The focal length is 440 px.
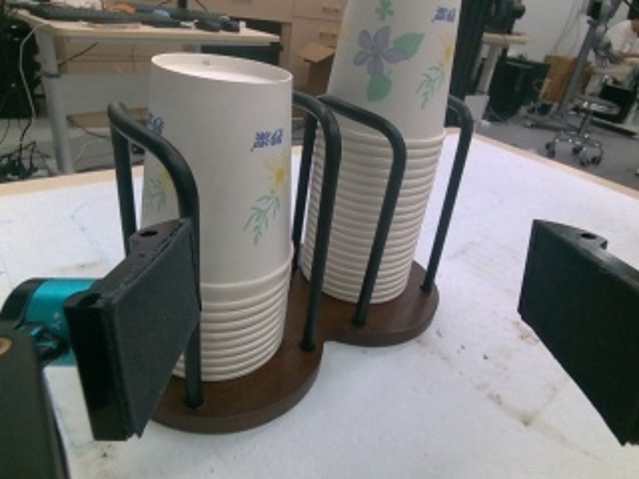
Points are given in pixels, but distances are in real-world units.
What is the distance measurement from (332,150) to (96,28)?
1289 millimetres

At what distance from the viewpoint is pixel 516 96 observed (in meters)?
3.671

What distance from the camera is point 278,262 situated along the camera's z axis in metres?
0.193

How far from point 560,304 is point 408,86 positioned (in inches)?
5.77

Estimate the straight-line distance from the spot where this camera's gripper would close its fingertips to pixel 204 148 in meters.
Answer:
0.076

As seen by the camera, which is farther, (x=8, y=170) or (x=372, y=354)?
(x=8, y=170)

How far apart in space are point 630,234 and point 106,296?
0.532 meters

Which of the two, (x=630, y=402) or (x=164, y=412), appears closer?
(x=630, y=402)

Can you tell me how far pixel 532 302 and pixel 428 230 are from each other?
0.302 meters

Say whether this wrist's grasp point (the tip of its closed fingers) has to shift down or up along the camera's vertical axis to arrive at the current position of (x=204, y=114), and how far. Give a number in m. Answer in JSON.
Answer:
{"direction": "up", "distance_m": 0.050}

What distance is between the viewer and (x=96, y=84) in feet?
5.429

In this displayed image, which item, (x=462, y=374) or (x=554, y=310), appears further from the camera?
(x=462, y=374)

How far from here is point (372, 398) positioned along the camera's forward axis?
0.730 feet

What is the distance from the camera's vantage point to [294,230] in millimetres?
277

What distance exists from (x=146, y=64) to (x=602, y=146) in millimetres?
3306

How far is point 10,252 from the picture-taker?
287mm

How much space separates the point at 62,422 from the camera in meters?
0.188

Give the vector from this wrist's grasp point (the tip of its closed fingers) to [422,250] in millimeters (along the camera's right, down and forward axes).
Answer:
(76, 2, 250)

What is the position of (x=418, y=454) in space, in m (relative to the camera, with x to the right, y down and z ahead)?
(0.045, 0.098, 0.198)

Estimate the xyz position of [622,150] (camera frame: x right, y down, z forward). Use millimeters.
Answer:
(2514, -739, 3559)

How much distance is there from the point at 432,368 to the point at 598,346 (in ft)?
0.584

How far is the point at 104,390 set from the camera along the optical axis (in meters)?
0.069

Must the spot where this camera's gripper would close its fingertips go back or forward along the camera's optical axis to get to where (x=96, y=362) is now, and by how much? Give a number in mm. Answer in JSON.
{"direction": "back", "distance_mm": 46}

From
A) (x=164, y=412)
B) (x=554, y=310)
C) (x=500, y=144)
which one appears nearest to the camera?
(x=554, y=310)

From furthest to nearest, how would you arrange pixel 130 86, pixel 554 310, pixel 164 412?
pixel 130 86 > pixel 164 412 > pixel 554 310

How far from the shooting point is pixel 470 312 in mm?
297

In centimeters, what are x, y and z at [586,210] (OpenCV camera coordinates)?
(31.0, -3.4, 50.0)
